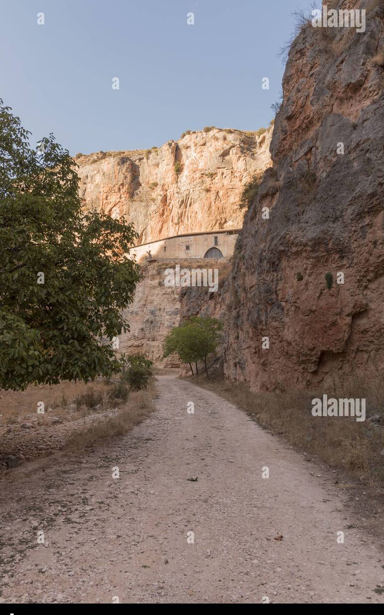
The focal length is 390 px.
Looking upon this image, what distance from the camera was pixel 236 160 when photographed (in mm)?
70870

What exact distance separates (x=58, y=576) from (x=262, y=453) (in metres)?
5.87

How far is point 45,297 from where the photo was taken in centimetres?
780

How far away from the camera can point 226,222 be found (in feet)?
226

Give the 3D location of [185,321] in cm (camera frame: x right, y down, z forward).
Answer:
(-81, 159, 4534)

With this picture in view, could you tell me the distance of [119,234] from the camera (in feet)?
35.3

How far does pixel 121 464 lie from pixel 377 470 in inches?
192

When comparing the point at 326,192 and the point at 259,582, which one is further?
the point at 326,192

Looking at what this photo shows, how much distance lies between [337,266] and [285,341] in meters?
3.71

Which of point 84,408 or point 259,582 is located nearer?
point 259,582

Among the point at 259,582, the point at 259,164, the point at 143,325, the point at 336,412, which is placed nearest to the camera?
the point at 259,582

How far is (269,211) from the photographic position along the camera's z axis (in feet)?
58.8

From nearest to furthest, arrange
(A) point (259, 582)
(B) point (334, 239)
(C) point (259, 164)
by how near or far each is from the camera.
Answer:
(A) point (259, 582), (B) point (334, 239), (C) point (259, 164)

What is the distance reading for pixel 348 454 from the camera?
7.35 metres

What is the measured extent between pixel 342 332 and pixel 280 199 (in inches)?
264

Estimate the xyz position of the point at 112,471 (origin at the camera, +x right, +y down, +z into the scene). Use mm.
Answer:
(-1540, 3183, 7632)

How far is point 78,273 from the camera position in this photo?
8398mm

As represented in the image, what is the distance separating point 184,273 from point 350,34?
38411 millimetres

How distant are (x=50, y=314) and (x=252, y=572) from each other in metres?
6.06

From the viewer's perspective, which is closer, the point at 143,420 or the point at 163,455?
the point at 163,455

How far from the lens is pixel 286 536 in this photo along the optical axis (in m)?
4.73

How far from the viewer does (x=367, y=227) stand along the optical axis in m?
11.5

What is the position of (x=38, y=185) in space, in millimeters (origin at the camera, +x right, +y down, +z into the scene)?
(-3527, -2811, 8918)
